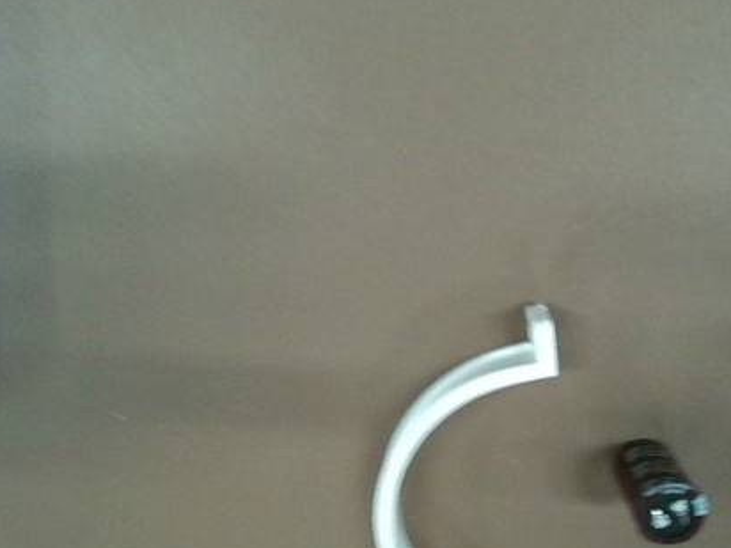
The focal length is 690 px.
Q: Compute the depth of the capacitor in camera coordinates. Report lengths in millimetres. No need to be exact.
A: In camera coordinates, the capacitor has a depth of 275 mm.
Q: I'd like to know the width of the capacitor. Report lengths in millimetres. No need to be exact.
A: The capacitor measures 27 mm across.
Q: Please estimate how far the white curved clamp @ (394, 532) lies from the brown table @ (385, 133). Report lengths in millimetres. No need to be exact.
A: A string stretched from the white curved clamp to the brown table would measure 177 mm.
